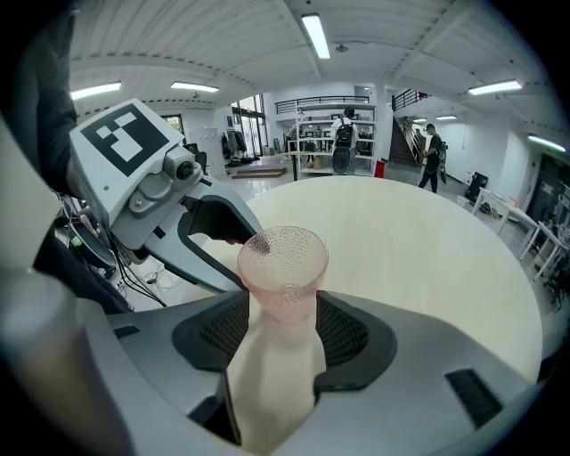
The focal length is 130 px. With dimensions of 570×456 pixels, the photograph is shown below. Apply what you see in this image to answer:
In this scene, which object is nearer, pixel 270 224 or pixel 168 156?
pixel 168 156

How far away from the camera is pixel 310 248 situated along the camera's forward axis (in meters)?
0.122

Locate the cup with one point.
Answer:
(283, 266)

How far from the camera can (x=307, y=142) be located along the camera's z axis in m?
3.347

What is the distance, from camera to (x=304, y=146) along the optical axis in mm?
3421

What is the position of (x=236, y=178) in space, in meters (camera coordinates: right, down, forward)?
(-1.551, -1.571, 4.289)

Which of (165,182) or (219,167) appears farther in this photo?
(219,167)

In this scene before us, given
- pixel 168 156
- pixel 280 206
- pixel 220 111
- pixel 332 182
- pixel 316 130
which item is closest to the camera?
pixel 168 156

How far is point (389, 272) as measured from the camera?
7.33 inches

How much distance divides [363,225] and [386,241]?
0.228 feet

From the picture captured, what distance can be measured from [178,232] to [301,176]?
377.6 cm

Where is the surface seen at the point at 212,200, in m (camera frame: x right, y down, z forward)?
(-0.079, -0.027, 0.141)

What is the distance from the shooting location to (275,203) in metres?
0.443

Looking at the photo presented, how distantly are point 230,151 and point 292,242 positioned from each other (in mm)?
5725

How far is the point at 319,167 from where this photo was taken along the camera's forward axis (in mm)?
3617

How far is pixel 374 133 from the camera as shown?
2.641m

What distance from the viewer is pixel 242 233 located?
0.548ft
